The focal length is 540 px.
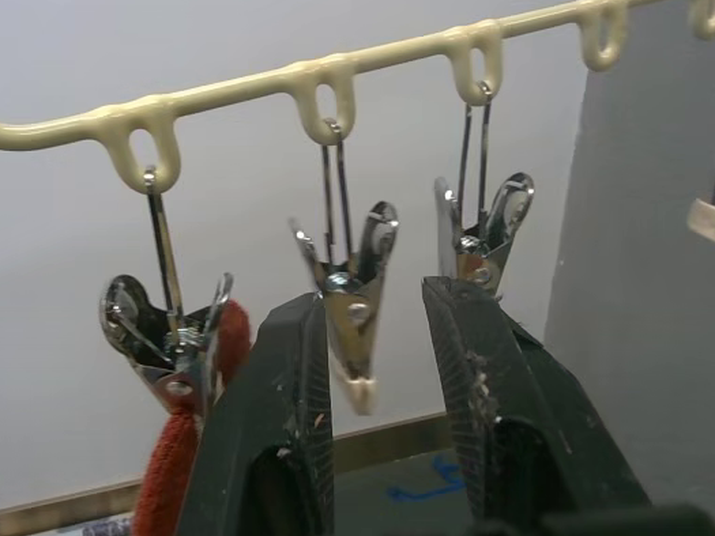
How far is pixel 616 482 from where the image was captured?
0.06m

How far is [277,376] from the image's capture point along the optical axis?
7.5cm

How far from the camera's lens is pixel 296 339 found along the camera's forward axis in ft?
0.28

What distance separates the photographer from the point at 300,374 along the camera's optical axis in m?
0.08

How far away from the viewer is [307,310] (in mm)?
94

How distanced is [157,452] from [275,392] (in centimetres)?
7.4

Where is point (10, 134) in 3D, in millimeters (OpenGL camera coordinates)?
(-89, 35, -134)

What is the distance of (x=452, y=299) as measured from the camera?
3.47 inches

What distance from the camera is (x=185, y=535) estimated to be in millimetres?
60

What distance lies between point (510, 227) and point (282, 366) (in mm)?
159

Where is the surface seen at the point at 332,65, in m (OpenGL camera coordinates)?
(-0.007, 0.061, -0.163)

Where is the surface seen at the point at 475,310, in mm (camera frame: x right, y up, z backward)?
(19, -7, -85)

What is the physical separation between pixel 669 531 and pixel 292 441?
4.0 centimetres

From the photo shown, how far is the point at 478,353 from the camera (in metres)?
0.07

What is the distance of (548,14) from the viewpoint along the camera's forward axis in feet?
0.64
